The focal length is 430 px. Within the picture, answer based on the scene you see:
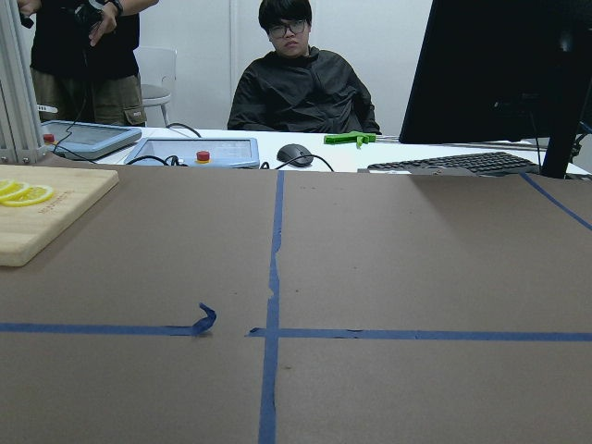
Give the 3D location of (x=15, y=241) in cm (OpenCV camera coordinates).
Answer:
(-27.0, 2.0, 40.9)

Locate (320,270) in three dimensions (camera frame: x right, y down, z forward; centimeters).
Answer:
(2.3, 5.0, 42.3)

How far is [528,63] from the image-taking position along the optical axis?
0.739 meters

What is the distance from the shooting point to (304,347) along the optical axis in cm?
32.3

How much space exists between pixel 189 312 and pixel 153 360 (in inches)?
2.25

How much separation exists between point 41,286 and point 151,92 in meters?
1.991

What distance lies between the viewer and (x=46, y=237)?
0.435m

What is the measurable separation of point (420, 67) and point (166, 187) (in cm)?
43.9

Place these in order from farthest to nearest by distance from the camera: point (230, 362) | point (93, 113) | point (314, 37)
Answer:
1. point (314, 37)
2. point (93, 113)
3. point (230, 362)

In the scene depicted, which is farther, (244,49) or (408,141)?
(244,49)

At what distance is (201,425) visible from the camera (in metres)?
0.258

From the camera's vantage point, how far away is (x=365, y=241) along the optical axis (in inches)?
19.01

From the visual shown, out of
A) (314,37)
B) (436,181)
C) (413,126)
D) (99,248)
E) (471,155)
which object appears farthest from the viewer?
(314,37)

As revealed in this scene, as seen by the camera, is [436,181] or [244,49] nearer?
[436,181]

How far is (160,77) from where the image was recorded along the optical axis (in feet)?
7.264

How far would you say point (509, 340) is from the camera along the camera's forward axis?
34.1 cm

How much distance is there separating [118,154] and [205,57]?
1.543 m

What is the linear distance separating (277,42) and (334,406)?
1612 mm

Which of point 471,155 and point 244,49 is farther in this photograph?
point 244,49

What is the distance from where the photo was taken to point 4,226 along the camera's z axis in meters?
0.436

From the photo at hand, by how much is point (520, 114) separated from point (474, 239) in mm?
416

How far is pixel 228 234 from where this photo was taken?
0.484 meters

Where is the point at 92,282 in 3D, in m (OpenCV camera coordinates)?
(-0.186, 0.056, 0.387)
